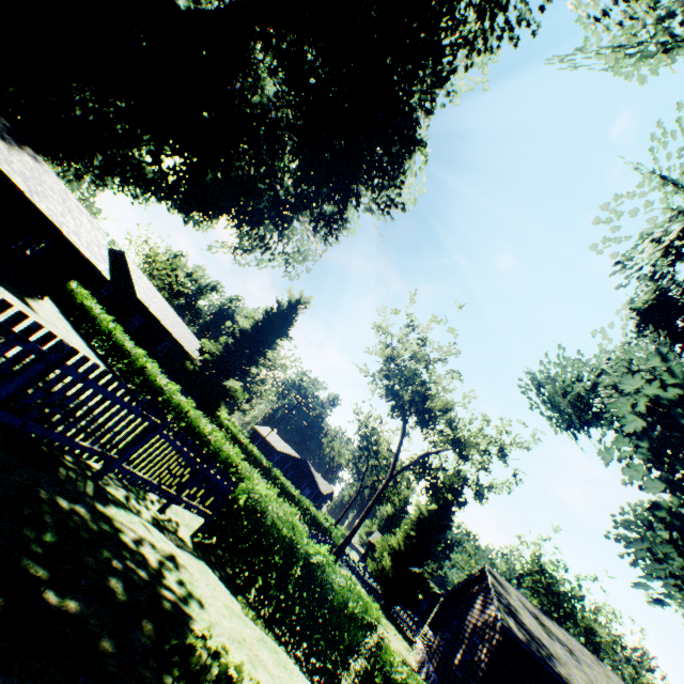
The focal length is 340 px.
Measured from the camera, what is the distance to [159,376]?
68.7 feet

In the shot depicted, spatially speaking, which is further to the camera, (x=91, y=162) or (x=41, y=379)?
(x=91, y=162)

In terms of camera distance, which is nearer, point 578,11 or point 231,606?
point 231,606

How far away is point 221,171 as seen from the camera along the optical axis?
64.7 feet

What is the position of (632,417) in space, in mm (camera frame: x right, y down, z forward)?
(7715, 2003, 9094)

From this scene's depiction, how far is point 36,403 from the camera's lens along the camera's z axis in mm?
8562

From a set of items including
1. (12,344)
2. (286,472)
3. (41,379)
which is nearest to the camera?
(12,344)

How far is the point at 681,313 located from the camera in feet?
38.4

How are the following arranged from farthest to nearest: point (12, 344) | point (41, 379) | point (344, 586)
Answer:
point (344, 586), point (41, 379), point (12, 344)

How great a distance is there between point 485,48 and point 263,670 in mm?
16223

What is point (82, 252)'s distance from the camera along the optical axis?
780 inches

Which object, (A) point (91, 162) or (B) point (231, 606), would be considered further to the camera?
(A) point (91, 162)

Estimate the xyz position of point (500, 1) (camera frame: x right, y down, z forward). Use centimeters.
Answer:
(496, -1065, 1070)

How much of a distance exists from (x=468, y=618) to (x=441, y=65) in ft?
88.7

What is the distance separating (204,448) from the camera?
58.7 ft

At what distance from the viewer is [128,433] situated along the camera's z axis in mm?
5703

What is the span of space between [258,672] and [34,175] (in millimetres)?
25849

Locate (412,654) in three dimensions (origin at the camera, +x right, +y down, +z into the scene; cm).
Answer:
(489, 2182, 2388)

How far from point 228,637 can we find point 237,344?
38.4 metres

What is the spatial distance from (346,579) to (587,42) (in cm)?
1751

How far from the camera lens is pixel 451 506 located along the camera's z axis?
123 ft

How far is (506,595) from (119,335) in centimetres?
2687

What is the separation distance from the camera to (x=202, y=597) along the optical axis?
4.65 m
